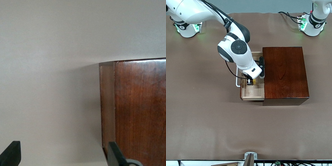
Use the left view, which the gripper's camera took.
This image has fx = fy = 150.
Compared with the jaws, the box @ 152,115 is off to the right.
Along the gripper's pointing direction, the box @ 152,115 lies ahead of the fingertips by 20.2 centimeters.
